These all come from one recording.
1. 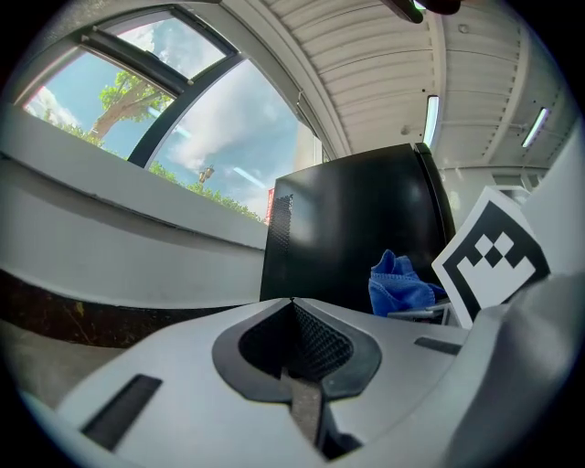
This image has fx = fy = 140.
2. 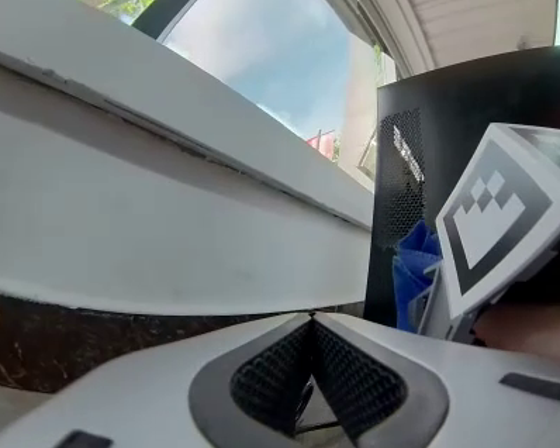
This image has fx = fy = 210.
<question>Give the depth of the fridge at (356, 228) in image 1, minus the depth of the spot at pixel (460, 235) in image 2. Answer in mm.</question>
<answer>150 mm</answer>
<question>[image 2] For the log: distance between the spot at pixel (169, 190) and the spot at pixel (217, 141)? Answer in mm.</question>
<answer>82 mm</answer>
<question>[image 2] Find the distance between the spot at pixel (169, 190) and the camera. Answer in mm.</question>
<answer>241 mm</answer>
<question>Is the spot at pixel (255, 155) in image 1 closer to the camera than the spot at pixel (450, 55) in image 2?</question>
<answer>yes</answer>
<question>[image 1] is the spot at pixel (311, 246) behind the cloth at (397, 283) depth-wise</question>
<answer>yes</answer>
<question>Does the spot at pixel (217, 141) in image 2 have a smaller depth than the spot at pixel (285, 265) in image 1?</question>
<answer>yes</answer>
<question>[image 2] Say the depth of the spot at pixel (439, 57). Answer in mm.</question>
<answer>1812 mm</answer>
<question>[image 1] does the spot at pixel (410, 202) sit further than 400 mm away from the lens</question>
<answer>no</answer>
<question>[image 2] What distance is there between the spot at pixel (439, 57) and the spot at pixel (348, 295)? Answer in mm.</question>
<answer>3253 mm</answer>
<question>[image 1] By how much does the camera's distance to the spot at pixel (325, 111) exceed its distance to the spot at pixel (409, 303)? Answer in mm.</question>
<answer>1648 mm</answer>
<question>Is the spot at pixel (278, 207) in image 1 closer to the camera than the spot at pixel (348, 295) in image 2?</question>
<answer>yes</answer>
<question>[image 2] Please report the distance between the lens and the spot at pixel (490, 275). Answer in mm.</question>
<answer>55 mm</answer>
